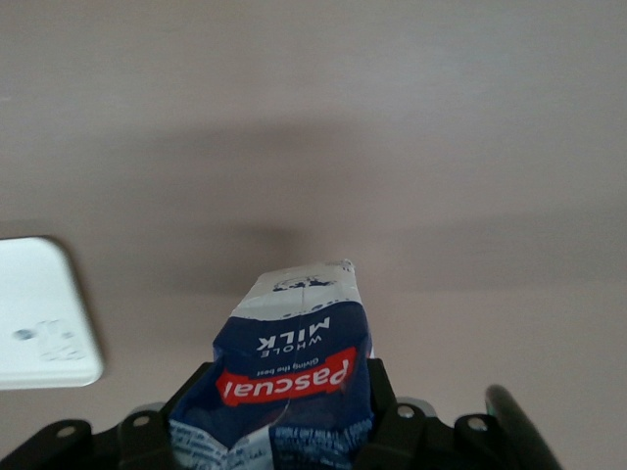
the spot at (x=524, y=279) distance to camera - 17 in.
distance from the spot at (x=42, y=260) to the spot at (x=572, y=384) - 27 in.
the spot at (x=529, y=434) distance to camera - 4 in.
measured depth of the spot at (x=391, y=286) - 18 in.
the spot at (x=524, y=279) to the spot at (x=529, y=434) dist - 15 in.
distance from camera to the spot at (x=42, y=260) - 19 in.
